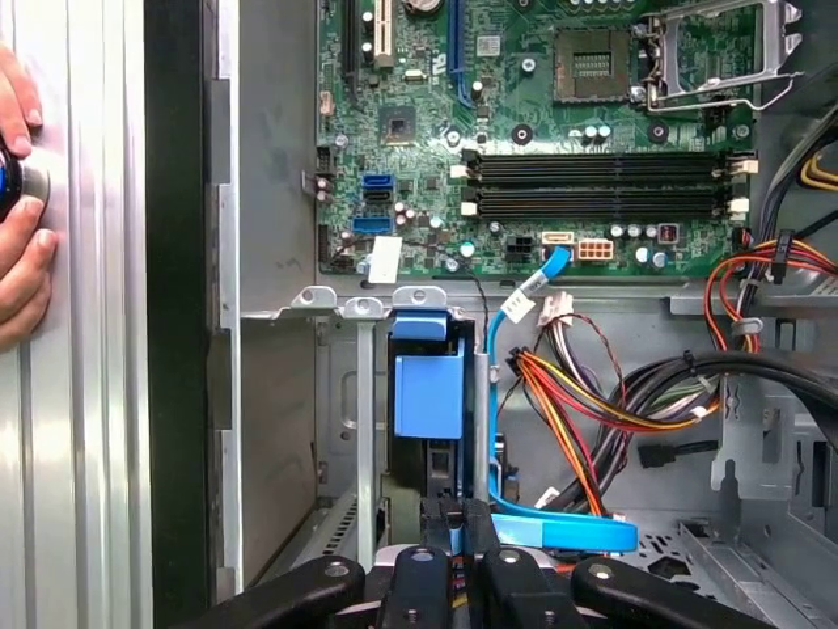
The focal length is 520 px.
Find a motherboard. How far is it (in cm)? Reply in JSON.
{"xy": [495, 131], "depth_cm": 29.6}
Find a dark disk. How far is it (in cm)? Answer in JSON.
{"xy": [521, 134], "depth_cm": 29.4}
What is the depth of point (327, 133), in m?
0.306
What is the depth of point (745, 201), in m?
0.264
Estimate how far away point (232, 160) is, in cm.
15.9
